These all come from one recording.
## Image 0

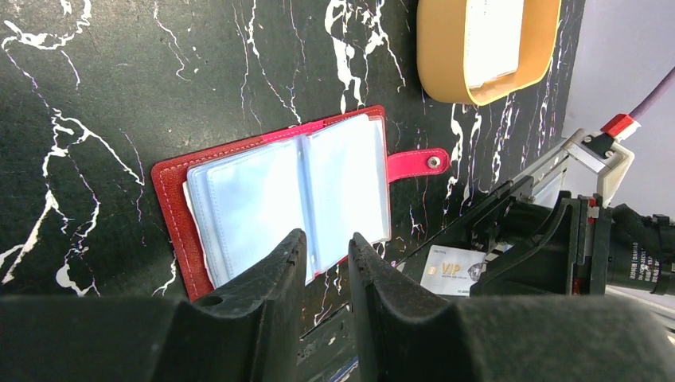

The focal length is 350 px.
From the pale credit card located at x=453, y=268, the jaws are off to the left as seen in the photo.
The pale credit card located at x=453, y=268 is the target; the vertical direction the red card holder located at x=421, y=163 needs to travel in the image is down.
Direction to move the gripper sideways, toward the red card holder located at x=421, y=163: right.
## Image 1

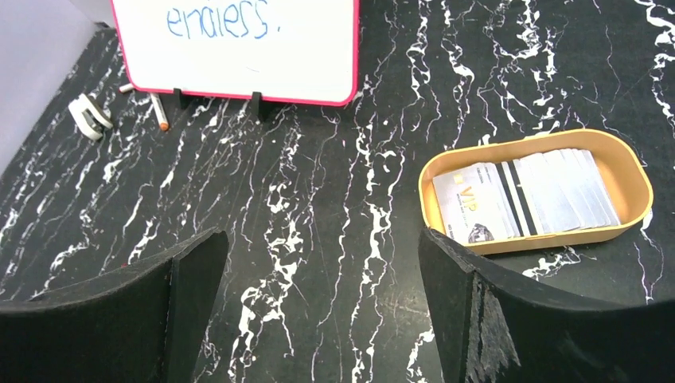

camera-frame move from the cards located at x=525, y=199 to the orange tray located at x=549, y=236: 0.00 meters right, 0.03 meters down and 0.03 meters back
